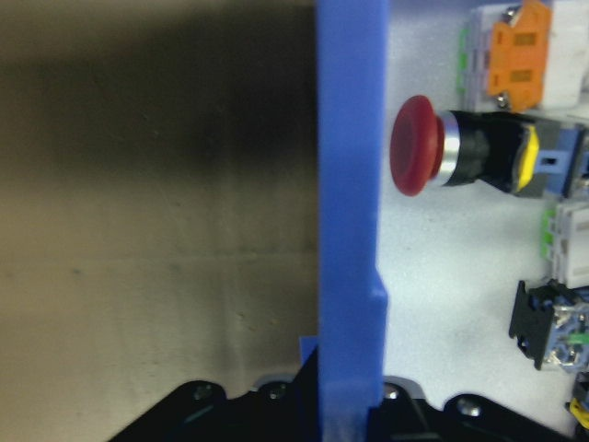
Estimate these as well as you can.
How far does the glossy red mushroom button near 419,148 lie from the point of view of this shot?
~19.0 cm
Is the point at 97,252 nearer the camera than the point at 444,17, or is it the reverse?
The point at 444,17
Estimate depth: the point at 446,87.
~23.4 cm
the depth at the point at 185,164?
~24.6 cm
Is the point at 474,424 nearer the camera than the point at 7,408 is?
Yes
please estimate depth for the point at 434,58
~23.0 cm
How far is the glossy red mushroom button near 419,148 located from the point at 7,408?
~31.6 cm
